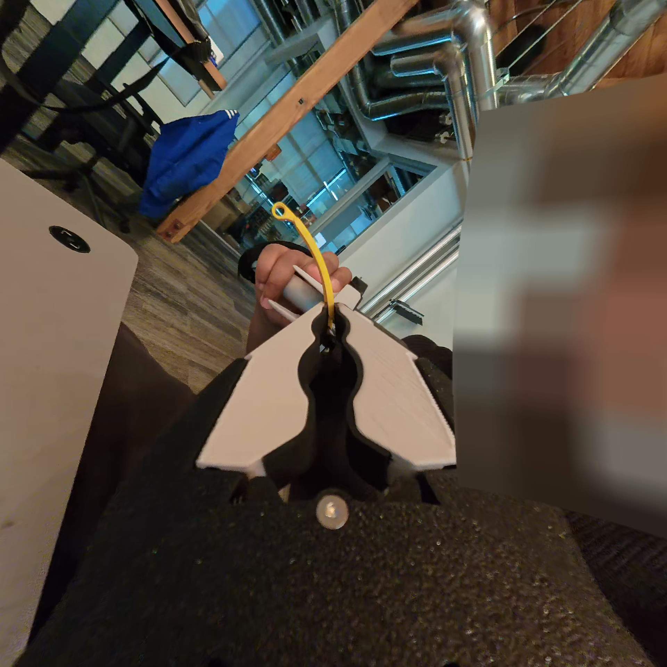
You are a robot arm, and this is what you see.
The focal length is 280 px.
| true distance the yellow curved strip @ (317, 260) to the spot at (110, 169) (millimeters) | 3307 |
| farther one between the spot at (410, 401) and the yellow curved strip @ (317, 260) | yellow curved strip @ (317, 260) |
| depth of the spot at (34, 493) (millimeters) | 141 |
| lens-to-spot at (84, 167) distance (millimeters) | 1545 |
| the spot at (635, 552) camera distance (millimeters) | 203 |
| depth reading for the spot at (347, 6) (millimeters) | 2746 |
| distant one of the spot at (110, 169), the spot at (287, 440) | spot at (110, 169) |
